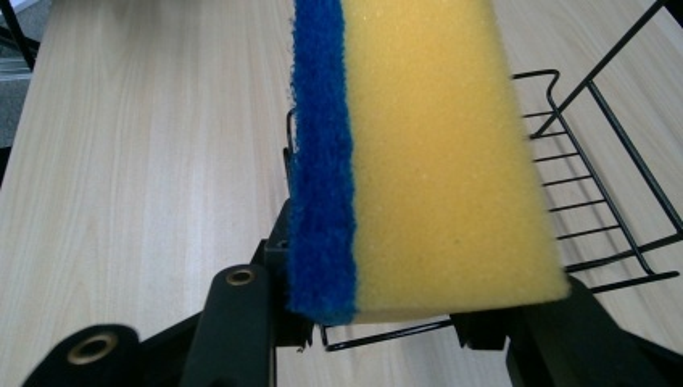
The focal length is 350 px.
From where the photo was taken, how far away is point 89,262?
238mm

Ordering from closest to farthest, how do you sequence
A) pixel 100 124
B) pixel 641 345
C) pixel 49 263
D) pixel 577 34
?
pixel 641 345, pixel 49 263, pixel 100 124, pixel 577 34

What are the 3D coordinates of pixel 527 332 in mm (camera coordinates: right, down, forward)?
(34, 26, 64)

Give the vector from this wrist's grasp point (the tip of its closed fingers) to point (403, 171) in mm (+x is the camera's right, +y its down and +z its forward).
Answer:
(2, -10, -52)

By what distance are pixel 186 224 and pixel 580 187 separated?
0.294 metres

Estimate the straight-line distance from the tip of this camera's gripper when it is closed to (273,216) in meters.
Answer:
0.152

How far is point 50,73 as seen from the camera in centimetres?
31.2

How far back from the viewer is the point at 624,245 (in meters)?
0.243

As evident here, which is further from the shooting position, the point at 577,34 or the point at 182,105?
the point at 577,34

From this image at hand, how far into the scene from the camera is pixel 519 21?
340 mm

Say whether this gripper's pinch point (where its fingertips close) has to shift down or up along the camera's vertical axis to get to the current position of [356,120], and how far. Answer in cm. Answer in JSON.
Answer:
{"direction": "up", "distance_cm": 2.0}

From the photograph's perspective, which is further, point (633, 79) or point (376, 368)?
point (633, 79)

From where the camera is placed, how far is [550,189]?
0.263 m

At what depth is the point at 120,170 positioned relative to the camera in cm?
26.9

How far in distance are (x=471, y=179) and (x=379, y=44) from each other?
0.031 metres

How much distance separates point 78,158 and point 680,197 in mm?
462

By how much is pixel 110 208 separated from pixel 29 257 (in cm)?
5.8

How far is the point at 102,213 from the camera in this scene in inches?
9.99

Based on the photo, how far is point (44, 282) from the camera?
0.232 metres

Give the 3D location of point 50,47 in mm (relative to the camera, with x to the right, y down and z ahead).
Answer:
(-272, -136, 325)

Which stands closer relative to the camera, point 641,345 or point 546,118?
point 641,345

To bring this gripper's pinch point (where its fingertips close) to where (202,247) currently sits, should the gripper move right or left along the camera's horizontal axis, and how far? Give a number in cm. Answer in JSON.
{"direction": "left", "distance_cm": 10.5}

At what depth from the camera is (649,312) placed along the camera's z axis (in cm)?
22.4

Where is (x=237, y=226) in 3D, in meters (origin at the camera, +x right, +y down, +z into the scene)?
(-0.074, 0.024, 0.250)

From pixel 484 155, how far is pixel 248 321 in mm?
51

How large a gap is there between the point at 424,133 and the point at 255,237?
20.3 cm

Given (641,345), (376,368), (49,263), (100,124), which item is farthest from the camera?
(100,124)
